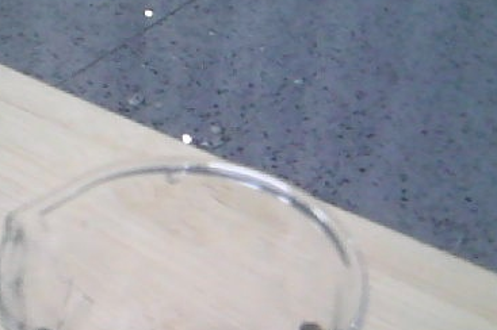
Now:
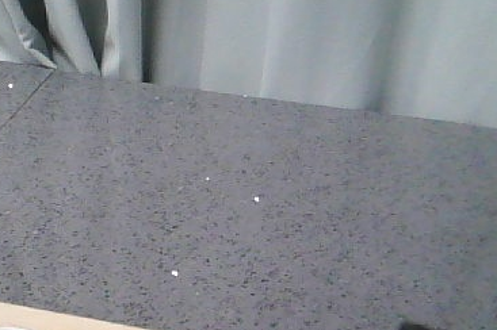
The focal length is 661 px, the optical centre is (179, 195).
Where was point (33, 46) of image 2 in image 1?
out of view
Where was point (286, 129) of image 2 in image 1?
out of view
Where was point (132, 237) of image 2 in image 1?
[457, 118]
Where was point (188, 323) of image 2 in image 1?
out of view
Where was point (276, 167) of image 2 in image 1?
out of view
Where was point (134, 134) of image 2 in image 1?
out of view
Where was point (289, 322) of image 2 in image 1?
out of view
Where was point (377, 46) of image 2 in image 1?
out of view
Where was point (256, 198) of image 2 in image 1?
out of view
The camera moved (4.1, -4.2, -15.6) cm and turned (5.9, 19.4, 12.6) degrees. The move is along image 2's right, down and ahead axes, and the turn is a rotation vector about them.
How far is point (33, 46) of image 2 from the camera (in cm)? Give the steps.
Match in image 1: out of view, so can't triangulate
Depth ≈ 62.9 cm
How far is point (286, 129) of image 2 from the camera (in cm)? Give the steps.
Match in image 1: out of view, so can't triangulate
Depth ≈ 56.3 cm
